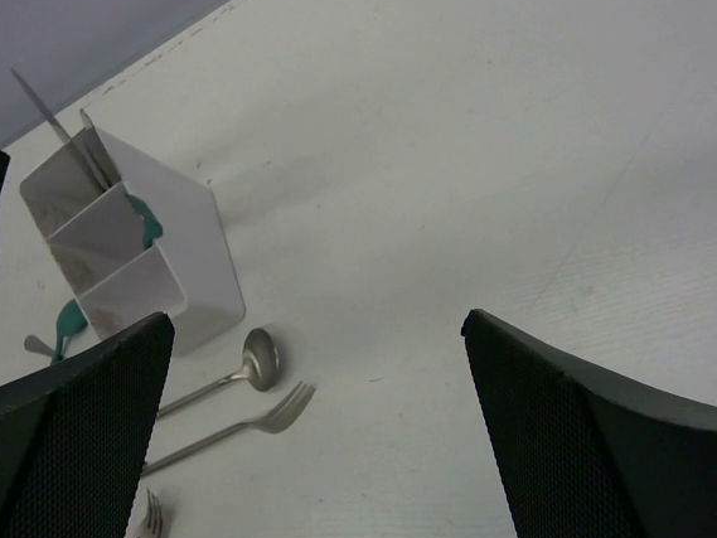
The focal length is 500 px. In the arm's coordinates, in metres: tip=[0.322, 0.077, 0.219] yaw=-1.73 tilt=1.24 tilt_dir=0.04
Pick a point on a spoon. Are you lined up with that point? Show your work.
Spoon: pixel (258, 369)
Spot straight below the gripper: (486, 362)
Error right in the image ≈ -0.166 m
Error up in the image ≈ 0.001 m
Image right, in the arm's axes = (cos(yaw), sin(yaw)) = (cos(-1.73), sin(-1.73)) = (-0.159, -0.987)
Image up, in the arm's axes = (-sin(yaw), cos(yaw)) = (0.987, -0.159)
Move = error right × image right + error up × image up = -0.166 × (-0.159, -0.987) + 0.001 × (0.987, -0.159) = (0.027, 0.164) m
Target = tip + move = (0.322, 0.077) + (0.027, 0.164) = (0.349, 0.241) m
Distance to move = √(0.027² + 0.164²) = 0.166 m
Lined up (within 0.02 m)? 0.166 ≥ 0.02, so no
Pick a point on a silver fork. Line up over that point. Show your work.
Silver fork: pixel (272, 422)
Spot straight below the gripper: (486, 362)
Error right in the image ≈ -0.165 m
Error up in the image ≈ -0.038 m
Image right, in the arm's axes = (cos(yaw), sin(yaw)) = (cos(-1.73), sin(-1.73)) = (-0.159, -0.987)
Image up, in the arm's axes = (-sin(yaw), cos(yaw)) = (0.987, -0.159)
Move = error right × image right + error up × image up = -0.165 × (-0.159, -0.987) + (-0.038) × (0.987, -0.159) = (-0.011, 0.169) m
Target = tip + move = (0.322, 0.077) + (-0.011, 0.169) = (0.311, 0.246) m
Distance to move = √((-0.011)² + 0.169²) = 0.169 m
Already lined up (within 0.02 m)? 0.169 ≥ 0.02, so no
